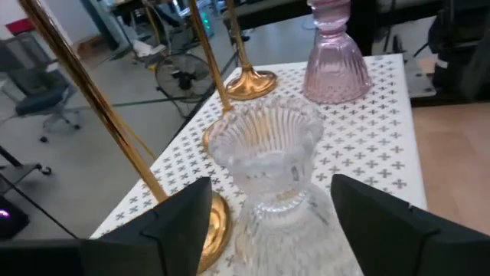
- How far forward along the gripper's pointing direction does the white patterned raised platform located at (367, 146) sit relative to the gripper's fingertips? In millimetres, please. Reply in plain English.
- Around 74 millimeters forward.
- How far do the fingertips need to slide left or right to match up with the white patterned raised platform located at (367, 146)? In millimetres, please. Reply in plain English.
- I'd say 79 millimeters right.
